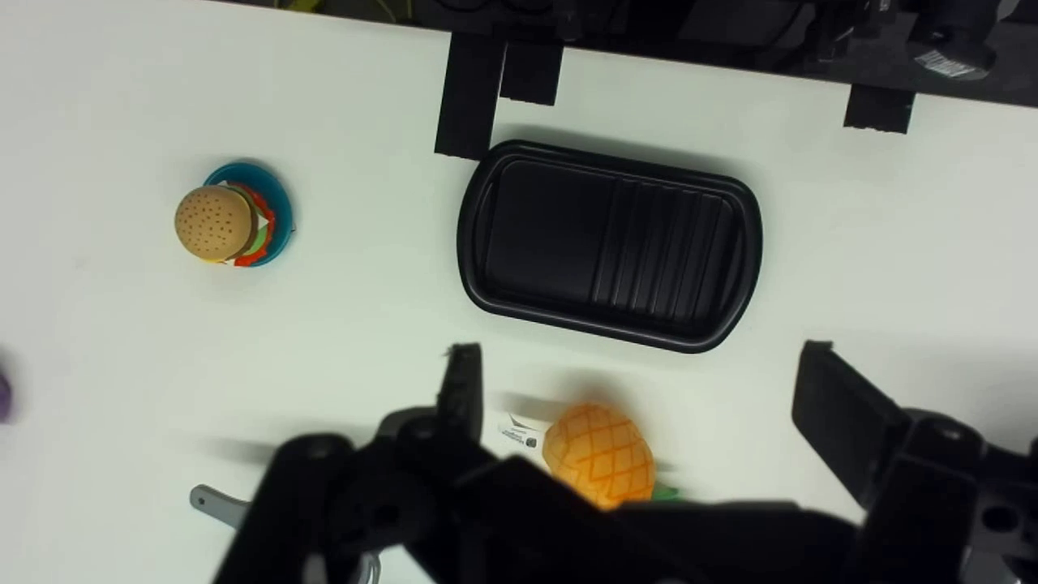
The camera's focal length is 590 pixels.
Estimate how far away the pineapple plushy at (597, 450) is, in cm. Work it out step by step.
True size ≈ 10.0 cm
Opposite edges: (556, 422), (652, 489)
Size in the image = √((652 - 556)² + (489 - 422)²) = 117 px
Distance = focal length · true size / size in the image = 590 · 10.0 / 117 = 50.4 cm
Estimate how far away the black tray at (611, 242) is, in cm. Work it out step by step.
True size ≈ 25.9 cm
Opposite edges: (459, 221), (757, 273)
Size in the image = √((757 - 459)² + (273 - 221)²) = 303 px
Distance = focal length · true size / size in the image = 590 · 25.9 / 303 = 50.4 cm
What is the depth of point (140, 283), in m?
0.61
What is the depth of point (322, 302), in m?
0.59
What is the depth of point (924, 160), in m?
0.49
